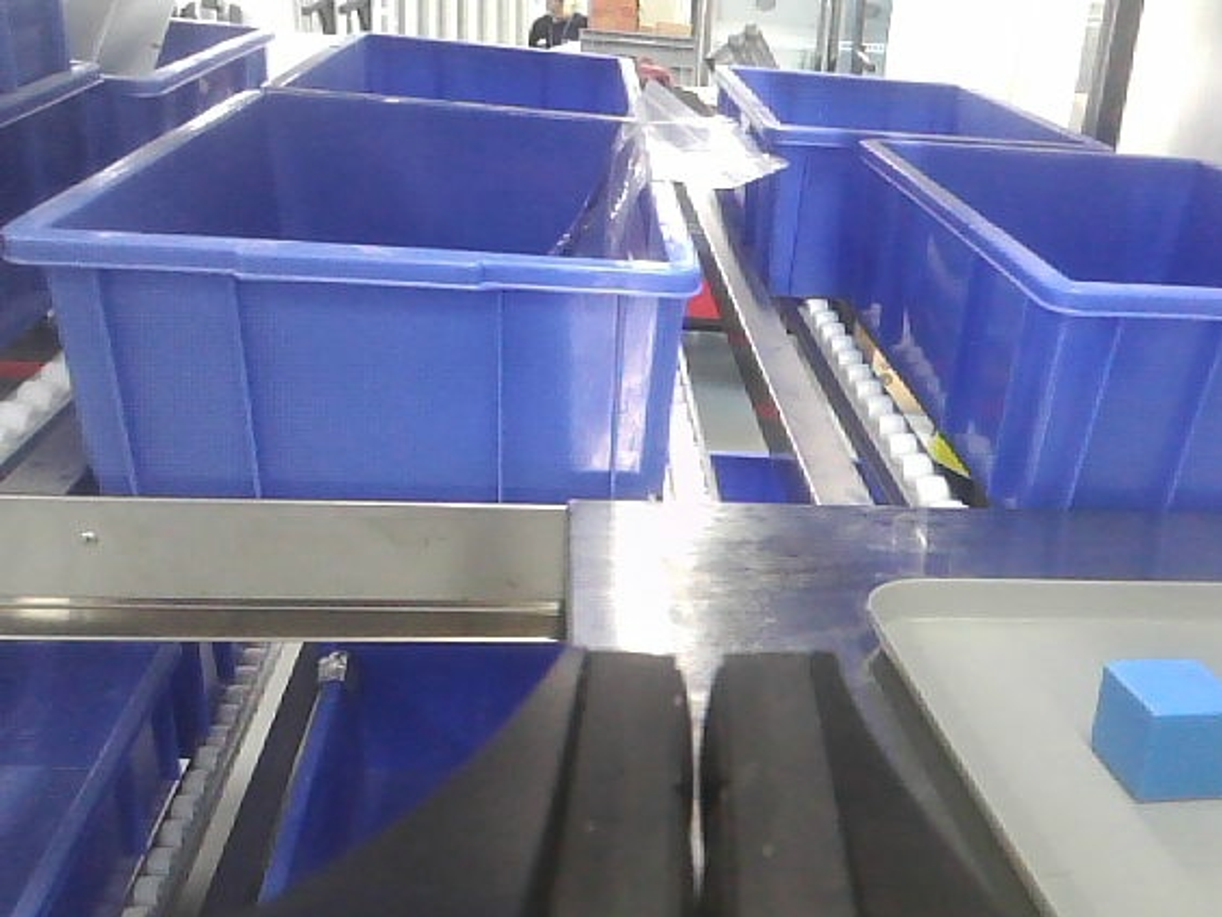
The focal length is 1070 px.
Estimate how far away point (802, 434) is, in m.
0.729
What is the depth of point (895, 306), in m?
0.919
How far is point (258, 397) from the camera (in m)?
0.582
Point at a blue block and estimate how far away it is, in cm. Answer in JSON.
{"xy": [1166, 725], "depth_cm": 35.7}
